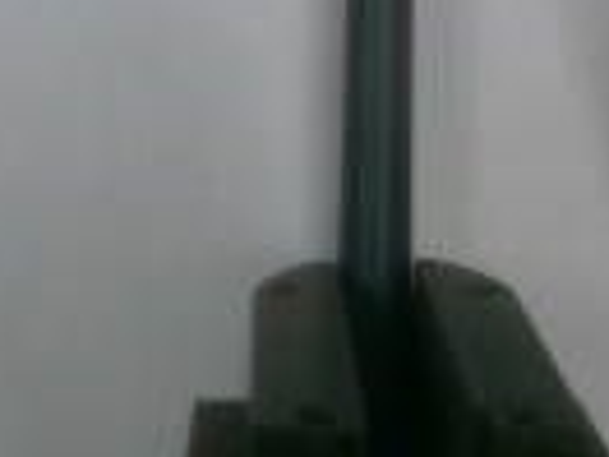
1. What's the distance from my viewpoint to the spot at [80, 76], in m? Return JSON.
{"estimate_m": 0.110}
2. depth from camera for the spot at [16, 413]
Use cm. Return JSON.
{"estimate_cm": 11.3}
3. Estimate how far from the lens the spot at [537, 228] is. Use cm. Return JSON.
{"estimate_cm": 11.3}
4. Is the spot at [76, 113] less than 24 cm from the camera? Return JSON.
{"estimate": true}
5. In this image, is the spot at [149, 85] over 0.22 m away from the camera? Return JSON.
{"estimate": false}
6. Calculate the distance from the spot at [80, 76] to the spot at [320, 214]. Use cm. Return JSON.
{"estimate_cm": 3.0}
